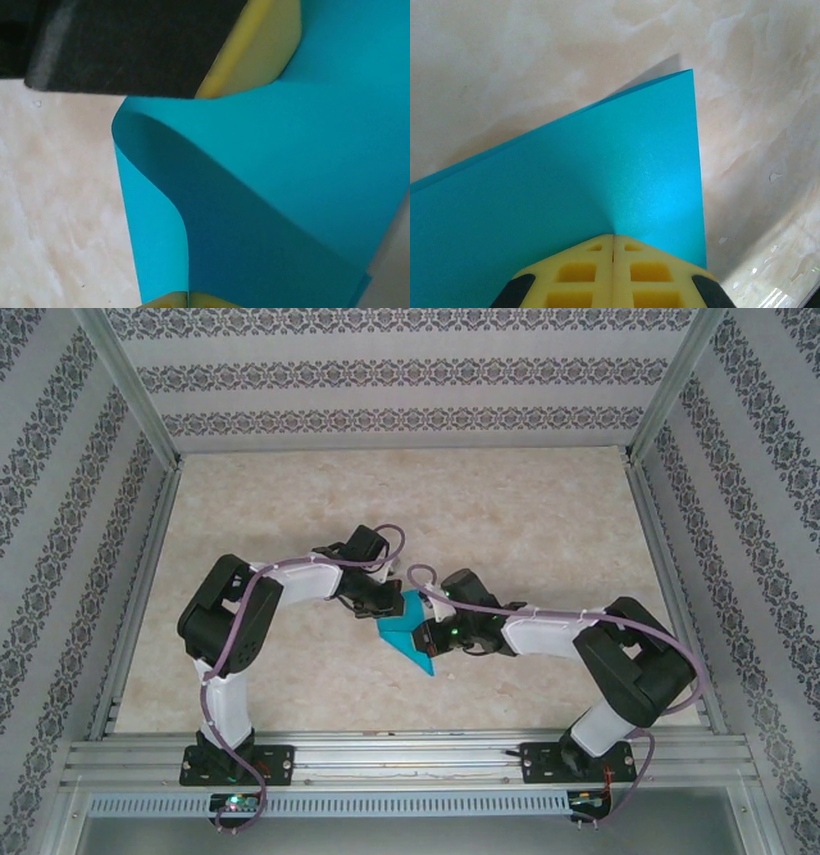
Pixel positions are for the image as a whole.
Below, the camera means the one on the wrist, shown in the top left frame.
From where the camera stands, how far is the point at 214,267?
4.36 inches

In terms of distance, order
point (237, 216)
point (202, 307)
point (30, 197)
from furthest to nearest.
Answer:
point (30, 197)
point (237, 216)
point (202, 307)

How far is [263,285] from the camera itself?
103 millimetres

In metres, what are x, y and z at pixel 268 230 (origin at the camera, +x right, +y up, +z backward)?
(0.019, -0.023, -0.105)

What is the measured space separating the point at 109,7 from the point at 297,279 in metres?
0.084

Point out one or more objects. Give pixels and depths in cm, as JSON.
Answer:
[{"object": "loose curl", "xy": [298, 185], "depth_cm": 10.2}]

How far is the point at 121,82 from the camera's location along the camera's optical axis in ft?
0.235

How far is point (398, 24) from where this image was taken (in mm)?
93

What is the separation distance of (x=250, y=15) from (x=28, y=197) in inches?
5.83

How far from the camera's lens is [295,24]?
0.090m

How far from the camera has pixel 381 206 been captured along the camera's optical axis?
90 mm

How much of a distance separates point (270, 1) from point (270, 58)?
0.78 inches

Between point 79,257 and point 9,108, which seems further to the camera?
point 9,108

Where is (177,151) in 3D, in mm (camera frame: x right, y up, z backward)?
(-10, 1, -125)

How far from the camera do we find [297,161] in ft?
0.336

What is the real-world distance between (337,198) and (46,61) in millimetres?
79

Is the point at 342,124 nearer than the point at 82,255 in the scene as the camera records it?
Yes

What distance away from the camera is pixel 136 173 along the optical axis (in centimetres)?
13.0
